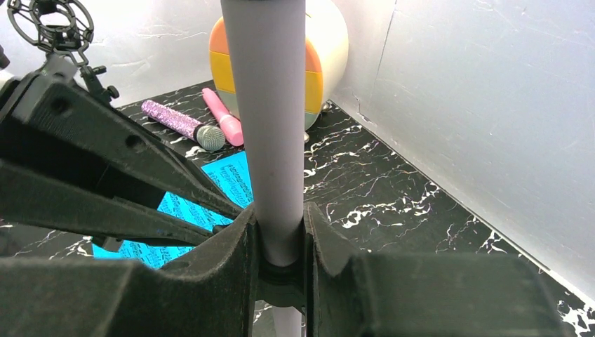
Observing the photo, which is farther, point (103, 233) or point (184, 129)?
point (184, 129)

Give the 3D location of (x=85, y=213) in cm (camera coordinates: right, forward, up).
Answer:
(-9.8, 13.9, -1.9)

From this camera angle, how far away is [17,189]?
12.2 centimetres

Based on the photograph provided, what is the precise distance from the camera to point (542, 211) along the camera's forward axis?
0.441 m

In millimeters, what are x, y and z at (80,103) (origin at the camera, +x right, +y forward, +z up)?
(-95, 132, 30)

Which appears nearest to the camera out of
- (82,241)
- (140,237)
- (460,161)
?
(140,237)

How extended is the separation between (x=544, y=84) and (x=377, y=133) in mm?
314

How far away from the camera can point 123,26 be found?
0.669 meters

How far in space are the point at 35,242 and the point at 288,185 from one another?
1.859 feet

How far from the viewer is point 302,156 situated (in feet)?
0.319

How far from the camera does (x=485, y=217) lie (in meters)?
0.508

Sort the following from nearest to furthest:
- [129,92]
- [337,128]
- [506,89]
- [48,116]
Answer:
[48,116], [506,89], [337,128], [129,92]

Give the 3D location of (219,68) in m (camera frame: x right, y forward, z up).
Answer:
(-0.148, 0.571, 0.194)

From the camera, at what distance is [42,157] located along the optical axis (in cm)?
13.4

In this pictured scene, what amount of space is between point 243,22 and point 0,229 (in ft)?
2.118

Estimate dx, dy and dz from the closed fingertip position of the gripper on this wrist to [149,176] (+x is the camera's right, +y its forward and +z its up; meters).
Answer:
(-0.066, 0.001, 0.015)

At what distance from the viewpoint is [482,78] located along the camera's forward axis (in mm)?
450

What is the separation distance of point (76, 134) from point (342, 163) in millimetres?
503

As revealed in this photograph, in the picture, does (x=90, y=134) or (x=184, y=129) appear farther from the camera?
(x=184, y=129)

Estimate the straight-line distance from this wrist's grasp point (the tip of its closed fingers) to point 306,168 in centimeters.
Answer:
44.4

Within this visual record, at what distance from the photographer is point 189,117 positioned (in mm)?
706

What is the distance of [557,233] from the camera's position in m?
0.432

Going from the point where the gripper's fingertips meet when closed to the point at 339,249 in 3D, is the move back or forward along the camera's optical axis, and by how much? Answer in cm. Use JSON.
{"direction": "back", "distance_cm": 6.4}

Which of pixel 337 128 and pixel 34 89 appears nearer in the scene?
pixel 34 89

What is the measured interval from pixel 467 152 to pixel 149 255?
53.8cm

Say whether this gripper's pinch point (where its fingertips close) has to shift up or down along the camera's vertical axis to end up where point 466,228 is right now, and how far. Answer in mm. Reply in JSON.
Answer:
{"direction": "down", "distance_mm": 75}

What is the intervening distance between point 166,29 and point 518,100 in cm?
73.1
